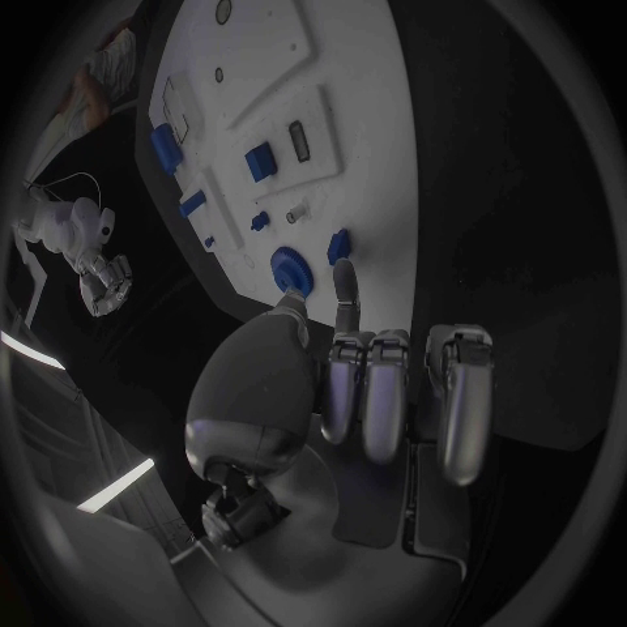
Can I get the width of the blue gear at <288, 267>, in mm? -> 60 millimetres
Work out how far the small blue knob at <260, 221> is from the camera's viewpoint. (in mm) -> 184 millimetres
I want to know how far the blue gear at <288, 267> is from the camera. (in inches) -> 8.1 inches
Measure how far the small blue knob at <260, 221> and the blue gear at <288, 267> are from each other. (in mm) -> 53 millimetres
